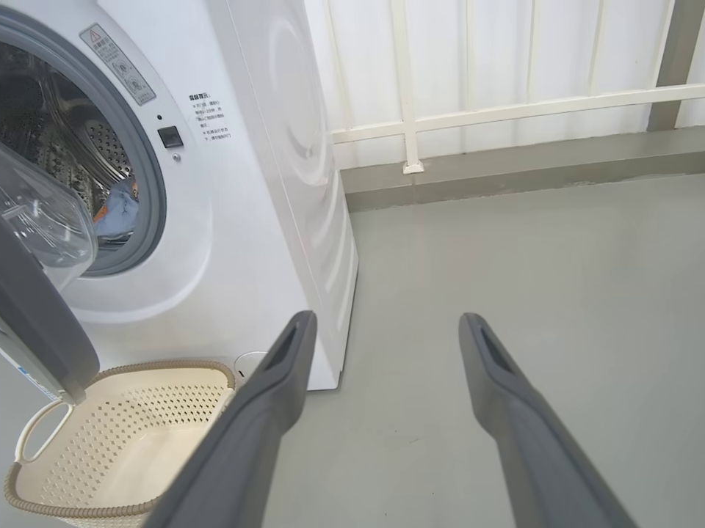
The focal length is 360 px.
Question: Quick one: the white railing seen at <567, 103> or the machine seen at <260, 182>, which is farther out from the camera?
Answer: the white railing

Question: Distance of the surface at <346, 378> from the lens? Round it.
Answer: 25 inches

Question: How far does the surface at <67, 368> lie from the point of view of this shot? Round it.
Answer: 11 inches

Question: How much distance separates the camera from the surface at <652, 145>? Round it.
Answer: 40 inches

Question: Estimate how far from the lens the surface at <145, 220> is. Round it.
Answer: 18 inches

